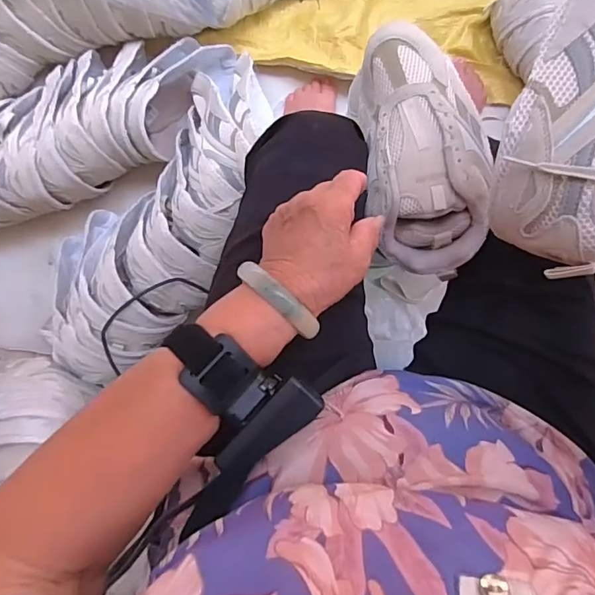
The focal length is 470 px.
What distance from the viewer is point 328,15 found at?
2.511 feet

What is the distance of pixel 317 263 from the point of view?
0.981 ft

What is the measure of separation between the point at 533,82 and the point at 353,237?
152 mm

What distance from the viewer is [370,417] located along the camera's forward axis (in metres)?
0.335

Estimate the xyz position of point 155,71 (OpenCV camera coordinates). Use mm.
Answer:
(-209, -347, 698)

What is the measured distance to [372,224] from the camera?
1.123 ft

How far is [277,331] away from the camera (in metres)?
0.299

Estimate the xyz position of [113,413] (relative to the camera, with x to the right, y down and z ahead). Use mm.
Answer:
(-98, 59, 282)

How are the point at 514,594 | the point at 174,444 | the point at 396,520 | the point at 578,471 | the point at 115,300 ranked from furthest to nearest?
the point at 115,300, the point at 578,471, the point at 174,444, the point at 396,520, the point at 514,594

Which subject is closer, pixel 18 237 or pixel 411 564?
pixel 411 564

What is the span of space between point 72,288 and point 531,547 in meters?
0.644

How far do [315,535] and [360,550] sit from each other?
21 mm

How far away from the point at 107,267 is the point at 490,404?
1.712 feet

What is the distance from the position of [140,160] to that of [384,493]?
0.642 metres

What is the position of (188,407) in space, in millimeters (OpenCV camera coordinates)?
(-58, 58, 282)

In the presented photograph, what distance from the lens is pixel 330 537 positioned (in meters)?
0.233

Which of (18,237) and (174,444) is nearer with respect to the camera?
(174,444)

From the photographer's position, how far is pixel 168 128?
78.7 centimetres

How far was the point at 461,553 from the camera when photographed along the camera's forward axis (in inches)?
9.15

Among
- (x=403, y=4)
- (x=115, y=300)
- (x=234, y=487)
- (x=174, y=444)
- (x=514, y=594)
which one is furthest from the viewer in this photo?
(x=403, y=4)

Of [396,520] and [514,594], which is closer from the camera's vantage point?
[514,594]

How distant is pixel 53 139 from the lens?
67.2cm

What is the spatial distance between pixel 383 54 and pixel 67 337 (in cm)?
56.6
